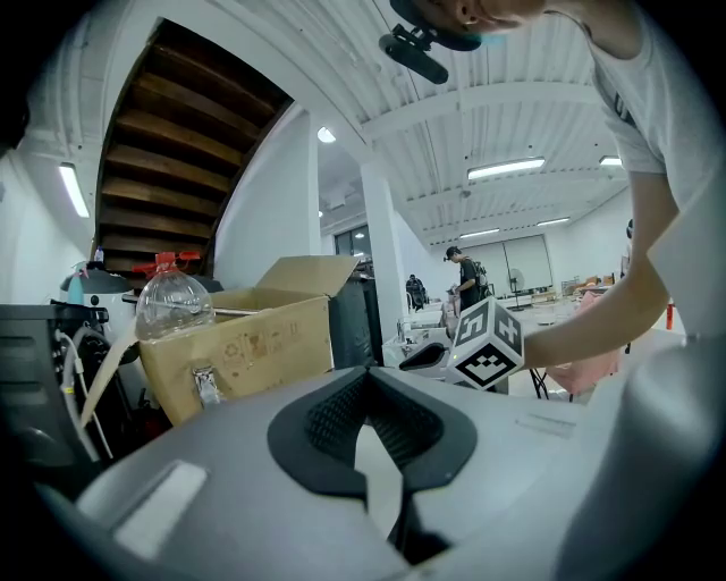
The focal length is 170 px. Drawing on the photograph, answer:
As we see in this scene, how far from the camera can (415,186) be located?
8.274 feet

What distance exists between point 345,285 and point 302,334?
0.72 meters

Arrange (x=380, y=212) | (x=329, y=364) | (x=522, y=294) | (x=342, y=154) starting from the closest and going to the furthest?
(x=329, y=364) < (x=380, y=212) < (x=342, y=154) < (x=522, y=294)

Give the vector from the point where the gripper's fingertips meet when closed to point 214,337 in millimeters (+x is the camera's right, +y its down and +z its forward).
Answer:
(-324, 56, 175)

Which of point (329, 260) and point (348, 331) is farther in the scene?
point (348, 331)

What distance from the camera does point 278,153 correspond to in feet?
3.69

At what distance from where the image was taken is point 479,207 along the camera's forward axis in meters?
3.03

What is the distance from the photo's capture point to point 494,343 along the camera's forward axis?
144 millimetres

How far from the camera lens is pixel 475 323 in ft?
0.59

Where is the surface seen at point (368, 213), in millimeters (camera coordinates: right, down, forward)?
(33, -729, 1651)

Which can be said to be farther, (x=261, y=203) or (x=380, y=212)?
(x=380, y=212)

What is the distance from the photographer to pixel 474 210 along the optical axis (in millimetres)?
3184

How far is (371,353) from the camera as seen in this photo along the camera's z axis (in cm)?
139.4

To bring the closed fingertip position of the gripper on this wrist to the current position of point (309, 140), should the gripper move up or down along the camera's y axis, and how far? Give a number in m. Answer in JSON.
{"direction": "up", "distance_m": 1.084}

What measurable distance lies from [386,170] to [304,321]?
2.04 meters

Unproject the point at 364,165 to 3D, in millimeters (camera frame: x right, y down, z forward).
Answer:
(-1, -1351, 1678)

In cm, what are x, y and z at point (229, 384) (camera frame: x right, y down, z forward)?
(-30.7, 22.4, 29.8)

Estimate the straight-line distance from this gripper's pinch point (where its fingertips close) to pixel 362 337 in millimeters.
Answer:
1228

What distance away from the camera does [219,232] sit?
1.64 m

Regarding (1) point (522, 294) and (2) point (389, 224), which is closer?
(2) point (389, 224)

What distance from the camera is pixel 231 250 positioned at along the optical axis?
1423mm

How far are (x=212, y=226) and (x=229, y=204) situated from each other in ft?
1.13

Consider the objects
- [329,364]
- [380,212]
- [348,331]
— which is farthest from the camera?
[380,212]

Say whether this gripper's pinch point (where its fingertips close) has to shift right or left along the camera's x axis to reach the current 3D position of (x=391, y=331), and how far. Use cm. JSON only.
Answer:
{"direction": "right", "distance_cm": 24.1}

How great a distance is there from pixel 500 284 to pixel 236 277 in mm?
4871

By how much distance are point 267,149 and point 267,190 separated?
0.56 metres

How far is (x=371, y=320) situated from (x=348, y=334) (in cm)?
62.0
